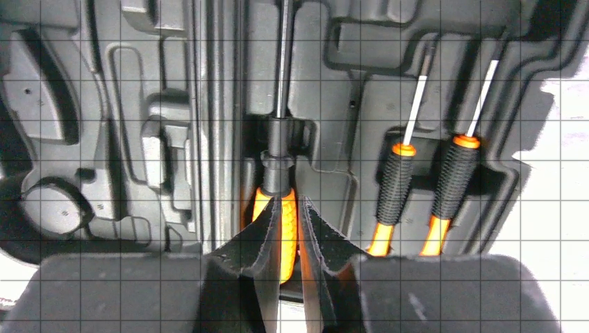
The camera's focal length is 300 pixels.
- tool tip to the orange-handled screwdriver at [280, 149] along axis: 2 cm.
